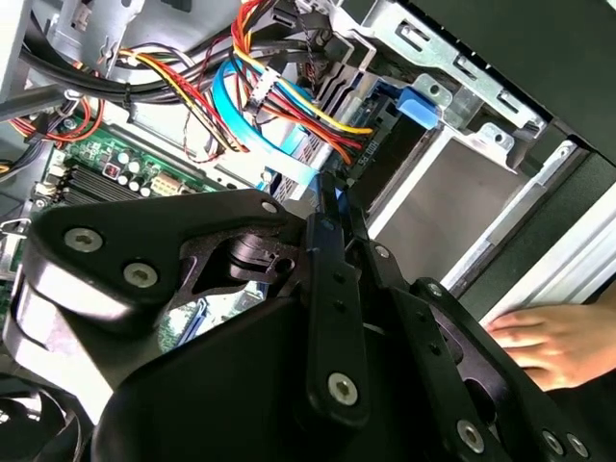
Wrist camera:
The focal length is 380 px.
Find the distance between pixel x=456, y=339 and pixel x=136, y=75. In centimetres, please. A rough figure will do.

27 cm

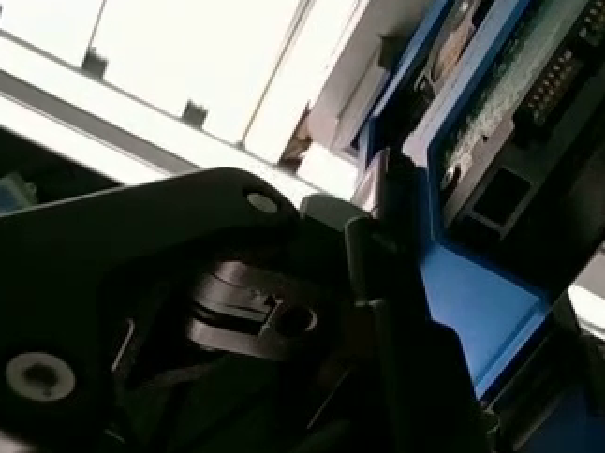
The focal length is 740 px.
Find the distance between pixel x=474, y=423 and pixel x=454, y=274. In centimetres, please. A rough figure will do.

4 cm

